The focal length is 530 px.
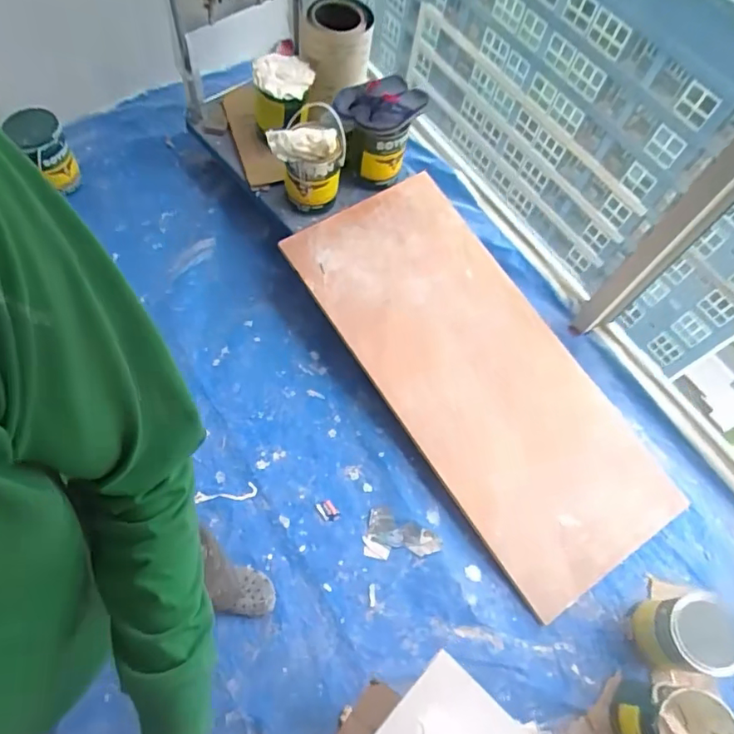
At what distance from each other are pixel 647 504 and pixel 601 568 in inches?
9.06

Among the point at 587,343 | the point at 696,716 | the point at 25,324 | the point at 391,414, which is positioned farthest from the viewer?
the point at 587,343

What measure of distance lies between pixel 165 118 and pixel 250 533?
5.232ft

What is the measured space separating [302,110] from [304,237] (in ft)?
1.225

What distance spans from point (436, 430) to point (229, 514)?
2.018 feet

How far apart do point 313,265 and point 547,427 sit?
801 mm

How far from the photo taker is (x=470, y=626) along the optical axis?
1323 mm

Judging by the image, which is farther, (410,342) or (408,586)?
(410,342)

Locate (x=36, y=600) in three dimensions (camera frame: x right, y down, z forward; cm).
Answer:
(-19.8, 14.0, 29.7)

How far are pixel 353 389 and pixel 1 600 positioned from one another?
1.323 meters

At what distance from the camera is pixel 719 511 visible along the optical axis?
1.562 metres

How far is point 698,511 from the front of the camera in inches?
60.41

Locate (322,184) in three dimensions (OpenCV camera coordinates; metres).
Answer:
(-0.136, -0.532, 1.584)

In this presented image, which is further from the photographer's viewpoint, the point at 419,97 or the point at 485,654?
the point at 419,97

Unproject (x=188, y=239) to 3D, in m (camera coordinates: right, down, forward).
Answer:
(-0.612, -0.431, 1.798)

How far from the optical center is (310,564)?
1.352 metres

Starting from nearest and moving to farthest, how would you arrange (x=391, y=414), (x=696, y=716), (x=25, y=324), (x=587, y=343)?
(x=25, y=324) → (x=696, y=716) → (x=391, y=414) → (x=587, y=343)

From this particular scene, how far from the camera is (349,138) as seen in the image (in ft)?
5.448

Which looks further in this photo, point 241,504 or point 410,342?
point 410,342

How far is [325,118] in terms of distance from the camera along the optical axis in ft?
5.271

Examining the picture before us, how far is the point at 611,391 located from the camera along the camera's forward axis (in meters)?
1.705

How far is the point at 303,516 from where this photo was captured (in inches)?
55.38

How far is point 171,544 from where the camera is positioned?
1.173ft
